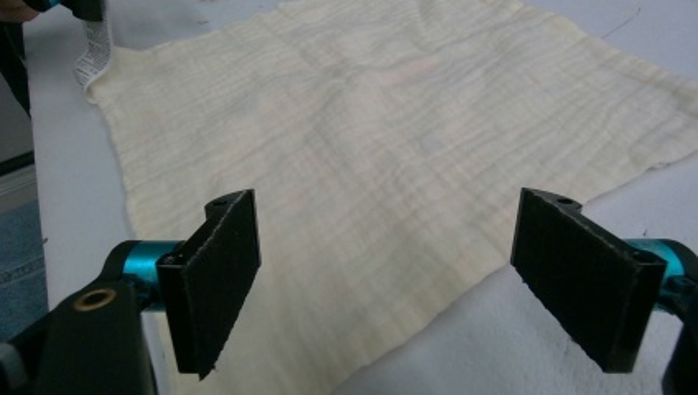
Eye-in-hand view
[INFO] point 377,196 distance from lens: 0.172 metres
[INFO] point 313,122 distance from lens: 0.212 metres
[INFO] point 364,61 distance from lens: 0.248 metres
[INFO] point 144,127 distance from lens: 0.229 metres
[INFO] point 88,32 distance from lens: 0.257 metres
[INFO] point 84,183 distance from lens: 0.204 metres
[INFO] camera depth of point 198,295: 0.070 metres
